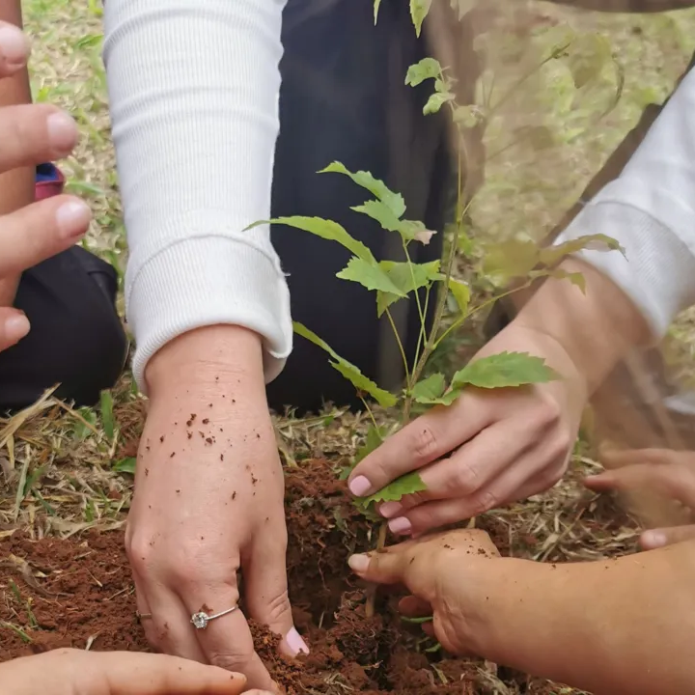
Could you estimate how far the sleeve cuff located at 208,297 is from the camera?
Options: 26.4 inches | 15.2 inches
26.4 inches
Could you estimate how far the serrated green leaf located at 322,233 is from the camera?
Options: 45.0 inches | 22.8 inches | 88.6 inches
22.8 inches
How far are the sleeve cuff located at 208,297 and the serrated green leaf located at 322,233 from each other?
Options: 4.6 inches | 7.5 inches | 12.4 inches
4.6 inches
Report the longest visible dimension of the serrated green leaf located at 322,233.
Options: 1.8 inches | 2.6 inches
2.6 inches
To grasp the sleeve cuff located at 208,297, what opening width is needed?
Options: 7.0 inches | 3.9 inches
3.9 inches
